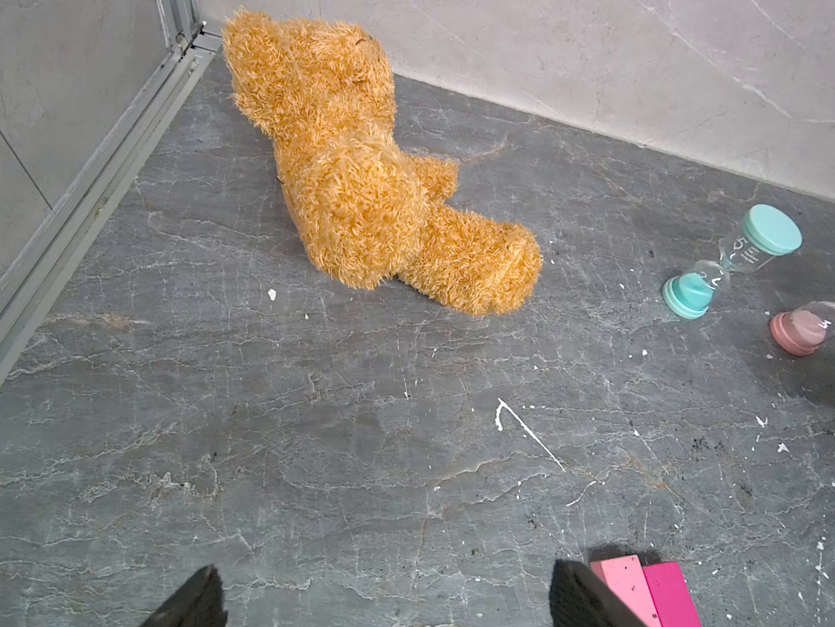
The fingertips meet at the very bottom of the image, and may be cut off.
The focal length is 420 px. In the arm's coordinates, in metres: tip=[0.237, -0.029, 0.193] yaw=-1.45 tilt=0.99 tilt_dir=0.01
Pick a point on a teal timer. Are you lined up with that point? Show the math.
Teal timer: pixel (730, 269)
Where the gripper would land if lowered straight down: (344, 603)
Error right in the image ~ 0.316 m
Error up in the image ~ 0.235 m
Image right, in the arm's axes = (cos(yaw), sin(yaw)) = (cos(-1.45), sin(-1.45)) = (0.121, -0.993)
Image up, in the arm's axes = (-sin(yaw), cos(yaw)) = (0.993, 0.121)
Move = error right * image right + error up * image up = 0.316 * (0.121, -0.993) + 0.235 * (0.993, 0.121) = (0.272, -0.285) m
Target = tip + move = (0.237, -0.029) + (0.272, -0.285) = (0.509, -0.314) m
Length of the move = sqrt(0.272**2 + (-0.285)**2) = 0.394 m
Lined up (within 0.02 m)? 0.394 >= 0.02, so no
